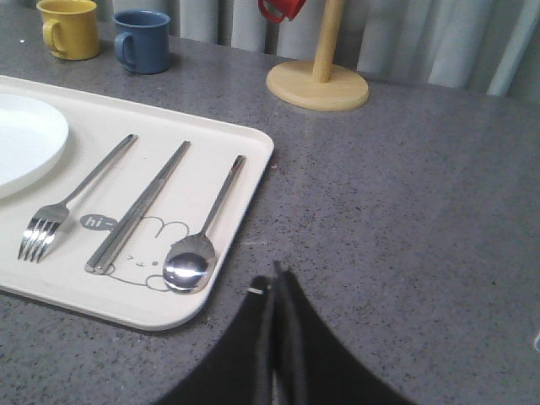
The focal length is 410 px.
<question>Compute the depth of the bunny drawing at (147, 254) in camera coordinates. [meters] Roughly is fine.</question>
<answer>0.32</answer>
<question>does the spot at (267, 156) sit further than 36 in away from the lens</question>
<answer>nope</answer>
